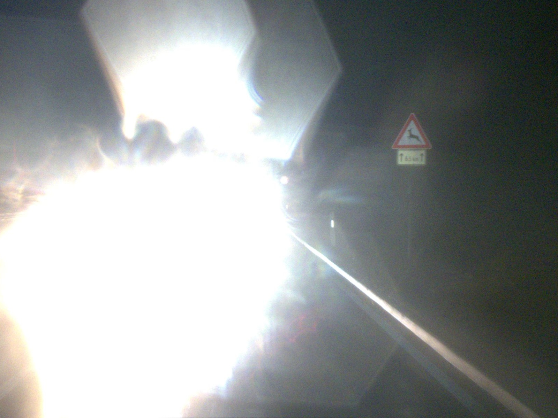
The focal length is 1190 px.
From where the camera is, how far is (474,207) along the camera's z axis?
1067 inches

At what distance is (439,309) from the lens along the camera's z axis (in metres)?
15.9

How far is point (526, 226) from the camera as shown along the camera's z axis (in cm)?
2158

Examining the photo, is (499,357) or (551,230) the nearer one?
(499,357)

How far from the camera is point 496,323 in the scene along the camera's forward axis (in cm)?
1507

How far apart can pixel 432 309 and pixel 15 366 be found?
24.2ft

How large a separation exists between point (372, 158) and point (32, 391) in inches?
622

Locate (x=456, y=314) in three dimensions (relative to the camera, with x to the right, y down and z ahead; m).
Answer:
(2.36, 1.39, 15.94)

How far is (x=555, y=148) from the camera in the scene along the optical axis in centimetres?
2058

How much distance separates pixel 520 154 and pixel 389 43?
3461 millimetres

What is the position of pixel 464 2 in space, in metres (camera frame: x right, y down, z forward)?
(4.51, -4.99, 29.10)

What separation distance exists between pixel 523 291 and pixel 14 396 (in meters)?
8.69

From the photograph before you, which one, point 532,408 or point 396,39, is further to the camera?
point 396,39

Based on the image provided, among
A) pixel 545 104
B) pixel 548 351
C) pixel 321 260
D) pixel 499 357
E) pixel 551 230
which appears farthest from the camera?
pixel 321 260

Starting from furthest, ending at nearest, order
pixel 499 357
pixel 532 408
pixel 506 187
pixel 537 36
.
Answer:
pixel 506 187 → pixel 537 36 → pixel 499 357 → pixel 532 408

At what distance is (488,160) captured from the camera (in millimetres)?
29939

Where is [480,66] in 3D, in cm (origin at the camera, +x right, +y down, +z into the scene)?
(498, -351, 2961)

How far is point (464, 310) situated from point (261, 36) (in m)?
28.6

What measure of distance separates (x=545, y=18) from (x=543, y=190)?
10.7 ft

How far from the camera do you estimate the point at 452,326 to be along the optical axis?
13.4 meters

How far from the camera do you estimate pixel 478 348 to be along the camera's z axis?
11809 mm

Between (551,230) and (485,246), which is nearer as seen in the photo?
(551,230)

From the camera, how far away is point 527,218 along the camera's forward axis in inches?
888
